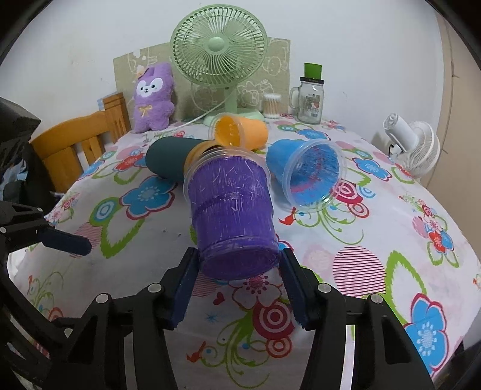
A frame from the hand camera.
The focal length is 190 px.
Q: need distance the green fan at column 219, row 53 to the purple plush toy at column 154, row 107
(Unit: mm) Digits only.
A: 253
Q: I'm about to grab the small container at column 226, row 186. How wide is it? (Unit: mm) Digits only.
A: 56
